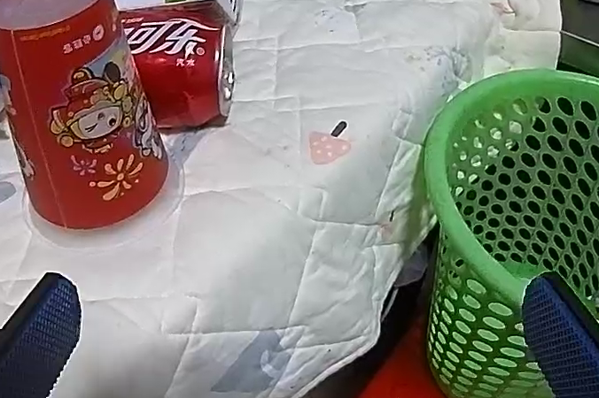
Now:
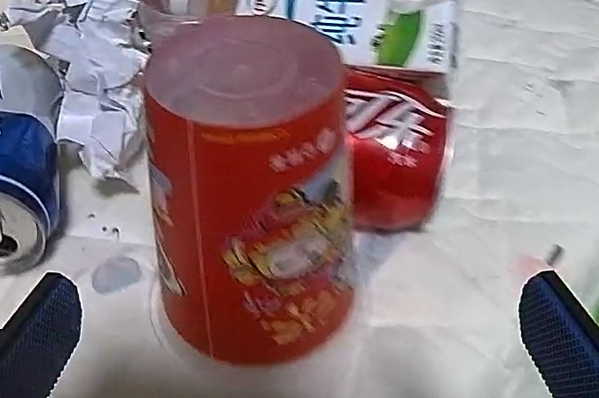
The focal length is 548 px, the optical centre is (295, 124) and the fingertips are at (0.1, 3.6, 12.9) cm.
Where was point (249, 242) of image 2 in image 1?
[64, 112]
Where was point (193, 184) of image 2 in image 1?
[22, 78]
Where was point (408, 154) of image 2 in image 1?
[188, 58]
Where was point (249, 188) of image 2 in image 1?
[55, 71]
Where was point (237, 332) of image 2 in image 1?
[77, 198]
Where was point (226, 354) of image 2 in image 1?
[75, 222]
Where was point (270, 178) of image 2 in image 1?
[65, 60]
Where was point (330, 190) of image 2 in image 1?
[111, 69]
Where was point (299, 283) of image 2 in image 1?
[106, 143]
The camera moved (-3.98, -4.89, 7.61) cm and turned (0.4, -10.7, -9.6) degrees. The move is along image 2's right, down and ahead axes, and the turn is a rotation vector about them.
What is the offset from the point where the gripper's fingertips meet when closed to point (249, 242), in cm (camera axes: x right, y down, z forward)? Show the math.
Match in image 1: (64, 112)
Lens distortion: large, but it has little effect on this depth
With the camera's turn undone = (64, 112) rotated by (-0.4, 10.7, 9.6) degrees = (181, 88)
Parallax in y = 88 − 242 = -154 px
Pixels from centre = 88 − 124 = -36 px
Depth = (focal length × move down − pixels from centre × move ahead) ÷ parallax = (548 × (-4.89) − (-36) × 7.61) ÷ (-154) = (-2679.72 − (-273.96)) ÷ (-154) = -2405.76 ÷ (-154) = 15.6 cm
Right of the camera = (x − centre x) × depth ÷ focal length = (249 − 295) × 15.6 ÷ 548 = -1.3 cm
Down from the camera = (y − centre y) × depth ÷ focal length = (242 − 124) × 15.6 ÷ 548 = 3.4 cm
From the fingertips = (right, down, depth) − fingertips = (-1.3, 3.4, 15.6) − (0.1, 3.6, 12.9) = (-1.4, -0.2, 2.7) cm
Between the fingers? no
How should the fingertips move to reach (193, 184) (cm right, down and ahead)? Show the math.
Match in image 1: (22, 78)
Lens distortion: too large to triangulate
Estimated depth ≈ 13.9 cm
Right of the camera = (x − centre x) × depth ÷ focal length = (193 − 295) × 13.9 ÷ 548 = -2.6 cm
Down from the camera = (y − centre y) × depth ÷ focal length = (184 − 124) × 13.9 ÷ 548 = 1.5 cm
From the fingertips = (right, down, depth) − fingertips = (-2.6, 1.5, 13.9) − (0.1, 3.6, 12.9) = (-2.7, -2.1, 1.0) cm
Between the fingers? maybe
